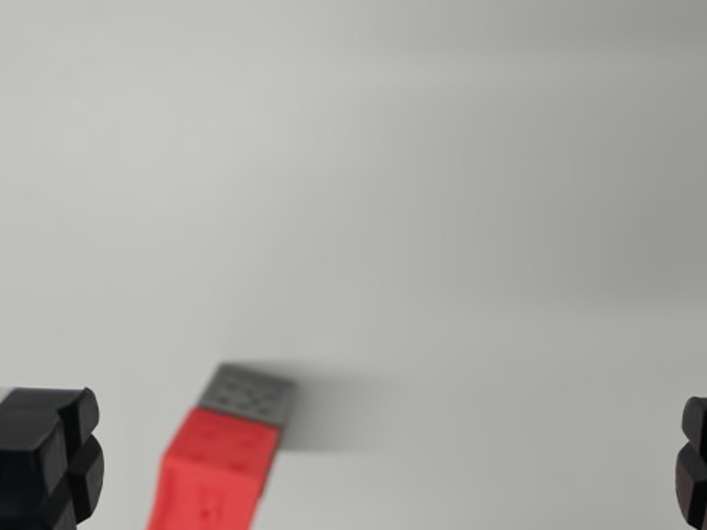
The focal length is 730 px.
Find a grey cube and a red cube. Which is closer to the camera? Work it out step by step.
Grey cube: pixel (251, 393), depth ≈ 47.1 cm
Red cube: pixel (213, 482), depth ≈ 39.4 cm
Compare the depths: 39.4 < 47.1
Answer: red cube
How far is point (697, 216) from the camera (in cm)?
46.2
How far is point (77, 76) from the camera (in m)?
0.448
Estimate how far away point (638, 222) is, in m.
0.463
